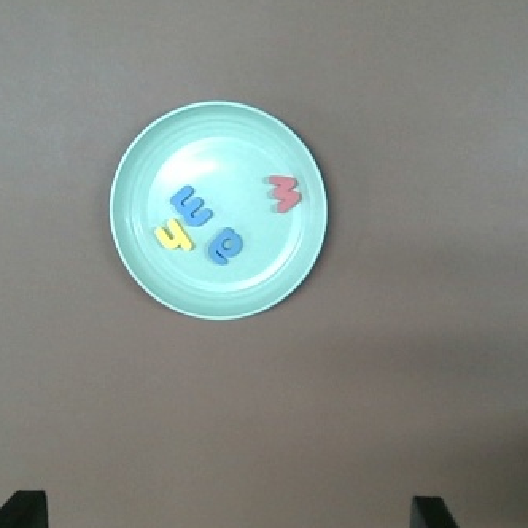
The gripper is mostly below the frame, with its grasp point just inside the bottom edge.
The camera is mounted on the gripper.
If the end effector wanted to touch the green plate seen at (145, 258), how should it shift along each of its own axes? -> 4.2 inches left; 2.3 inches up; 16.8 inches forward.
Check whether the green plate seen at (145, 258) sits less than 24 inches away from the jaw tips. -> Yes.
